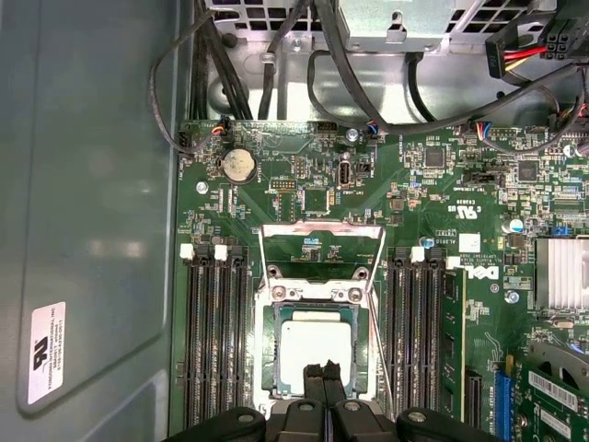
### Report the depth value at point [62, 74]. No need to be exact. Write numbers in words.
thirteen centimetres

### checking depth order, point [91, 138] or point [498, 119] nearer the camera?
point [91, 138]

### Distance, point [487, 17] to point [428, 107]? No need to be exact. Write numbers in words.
six centimetres

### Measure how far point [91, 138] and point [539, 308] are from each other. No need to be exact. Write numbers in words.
twenty-six centimetres

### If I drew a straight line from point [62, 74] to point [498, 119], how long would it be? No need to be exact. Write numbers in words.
twenty-four centimetres

